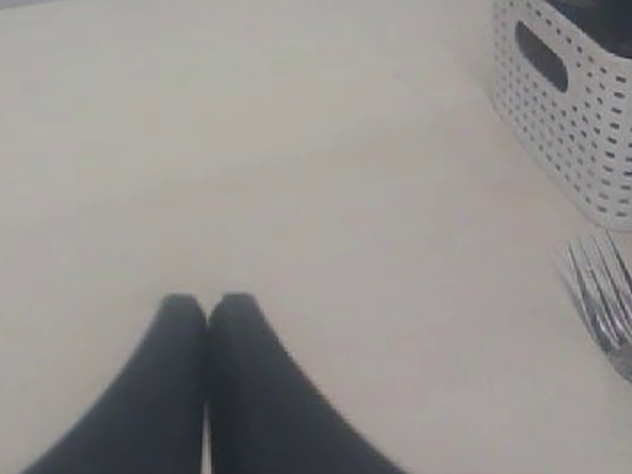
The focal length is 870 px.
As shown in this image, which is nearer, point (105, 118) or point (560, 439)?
point (560, 439)

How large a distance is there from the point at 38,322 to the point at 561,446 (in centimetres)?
21.9

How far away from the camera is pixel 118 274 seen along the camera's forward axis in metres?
0.409

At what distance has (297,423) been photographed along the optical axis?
8.4cm

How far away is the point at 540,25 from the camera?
0.407 meters

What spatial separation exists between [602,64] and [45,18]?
42.1 cm

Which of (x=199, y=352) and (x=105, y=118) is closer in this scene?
(x=199, y=352)

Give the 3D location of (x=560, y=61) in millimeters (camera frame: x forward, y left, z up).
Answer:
(401, -108, 79)

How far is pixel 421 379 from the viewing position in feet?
1.172

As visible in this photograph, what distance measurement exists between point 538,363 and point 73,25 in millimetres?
415

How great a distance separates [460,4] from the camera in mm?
594

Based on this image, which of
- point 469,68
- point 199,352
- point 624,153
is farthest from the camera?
point 469,68

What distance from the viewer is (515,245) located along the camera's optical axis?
16.20 inches

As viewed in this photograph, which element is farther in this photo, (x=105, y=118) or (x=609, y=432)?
(x=105, y=118)

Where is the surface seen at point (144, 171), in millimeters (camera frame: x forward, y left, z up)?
(468, 93, 35)

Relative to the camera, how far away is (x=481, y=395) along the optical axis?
351 millimetres

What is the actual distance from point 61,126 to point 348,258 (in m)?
0.208

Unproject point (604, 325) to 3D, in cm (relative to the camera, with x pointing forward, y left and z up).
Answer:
(37.1, -11.3, -3.4)

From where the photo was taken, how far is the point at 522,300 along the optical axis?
0.386m

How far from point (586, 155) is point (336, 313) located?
0.133m

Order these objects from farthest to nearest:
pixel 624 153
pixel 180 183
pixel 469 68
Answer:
pixel 469 68, pixel 180 183, pixel 624 153

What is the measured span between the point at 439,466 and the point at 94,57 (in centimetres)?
36.9

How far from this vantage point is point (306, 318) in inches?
15.06
